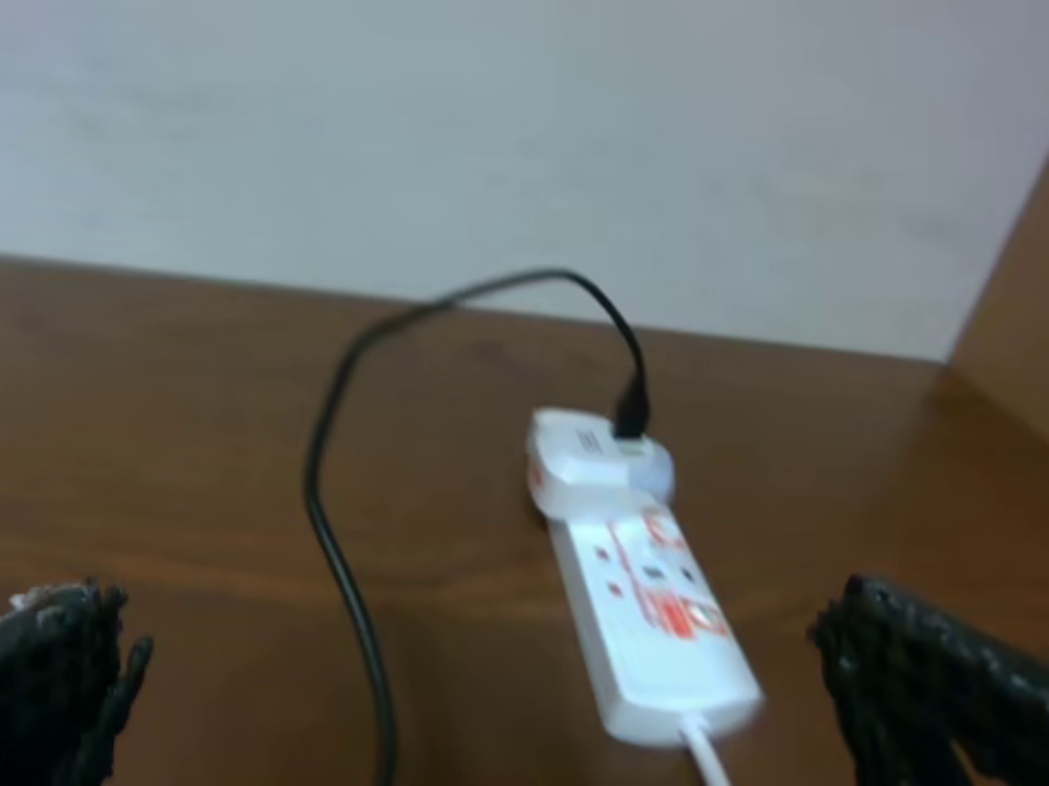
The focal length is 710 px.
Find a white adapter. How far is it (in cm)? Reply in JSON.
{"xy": [676, 688], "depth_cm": 27.3}
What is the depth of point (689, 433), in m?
0.485
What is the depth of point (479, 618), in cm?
32.1
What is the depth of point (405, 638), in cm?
30.6
